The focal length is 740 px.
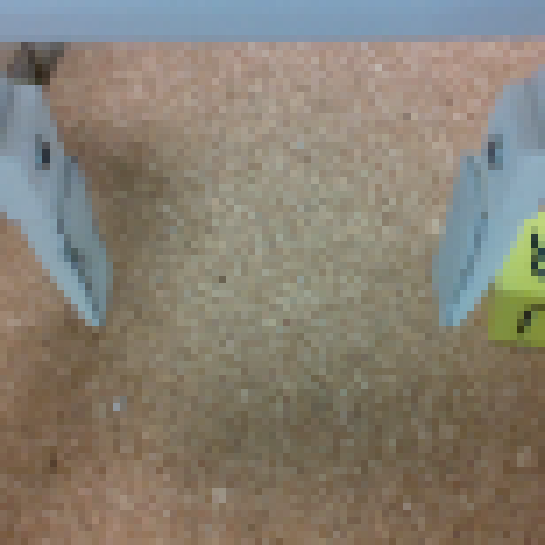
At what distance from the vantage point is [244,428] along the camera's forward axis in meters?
0.259

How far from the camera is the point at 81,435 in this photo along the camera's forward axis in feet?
0.863

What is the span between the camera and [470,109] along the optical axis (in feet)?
1.089

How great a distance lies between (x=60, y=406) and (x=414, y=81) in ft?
0.692

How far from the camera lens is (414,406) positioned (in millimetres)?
258

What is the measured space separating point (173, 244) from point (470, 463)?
0.143 m

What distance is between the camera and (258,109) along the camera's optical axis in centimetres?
34.4

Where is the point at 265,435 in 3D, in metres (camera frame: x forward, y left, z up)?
(0.257, 0.002, -0.056)

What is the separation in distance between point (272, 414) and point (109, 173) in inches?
5.37

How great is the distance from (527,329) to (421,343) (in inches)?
1.46

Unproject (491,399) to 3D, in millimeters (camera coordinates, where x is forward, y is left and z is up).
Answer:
(256, -76, -44)

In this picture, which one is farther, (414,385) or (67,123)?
(67,123)

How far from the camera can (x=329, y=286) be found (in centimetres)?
28.8

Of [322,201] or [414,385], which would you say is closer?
[414,385]

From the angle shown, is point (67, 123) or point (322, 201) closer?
point (322, 201)

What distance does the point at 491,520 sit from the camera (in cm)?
23.4

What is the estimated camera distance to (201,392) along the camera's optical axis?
0.268 metres

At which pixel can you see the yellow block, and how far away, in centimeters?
(534,322), 25.3 centimeters
